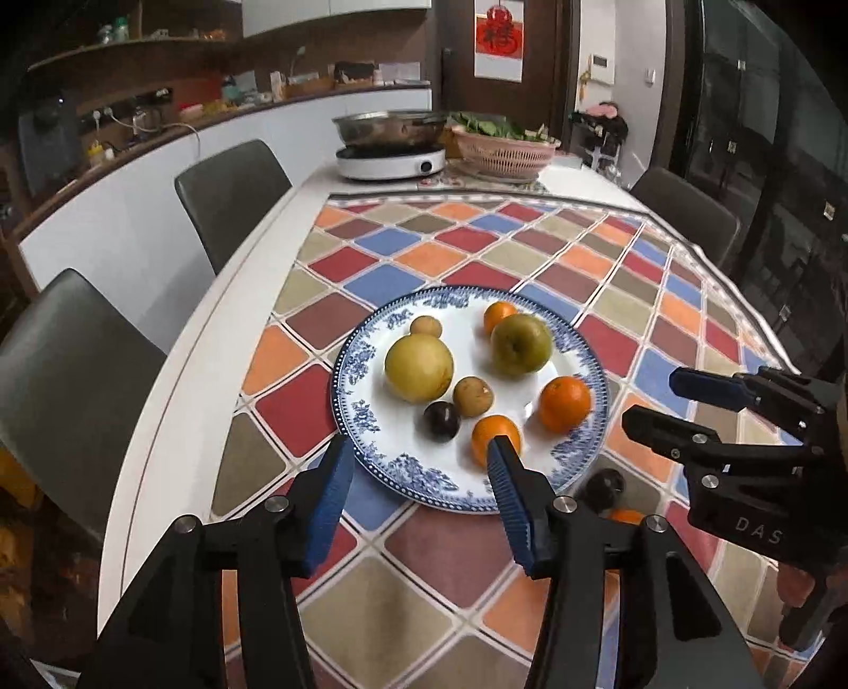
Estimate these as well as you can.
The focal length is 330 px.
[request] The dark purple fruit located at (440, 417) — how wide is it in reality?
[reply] 2.3 centimetres
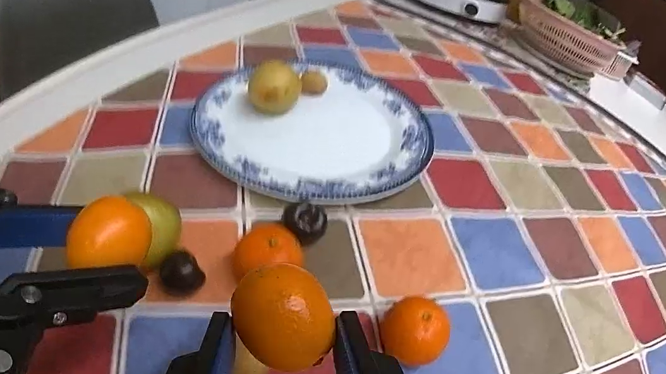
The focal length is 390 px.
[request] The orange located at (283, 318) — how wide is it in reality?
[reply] 3.0 centimetres
